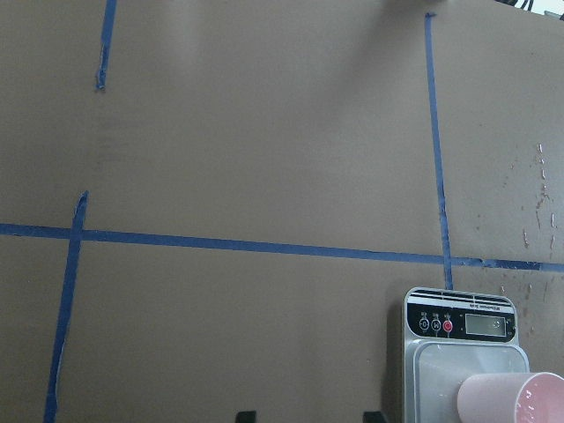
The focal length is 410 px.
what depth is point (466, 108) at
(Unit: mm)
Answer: 550 mm.
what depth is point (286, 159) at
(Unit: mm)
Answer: 454 mm.
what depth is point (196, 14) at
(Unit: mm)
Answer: 462 mm.
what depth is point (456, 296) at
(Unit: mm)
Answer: 457 mm.
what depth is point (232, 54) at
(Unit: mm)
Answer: 464 mm.
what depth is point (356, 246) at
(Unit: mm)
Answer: 455 mm.
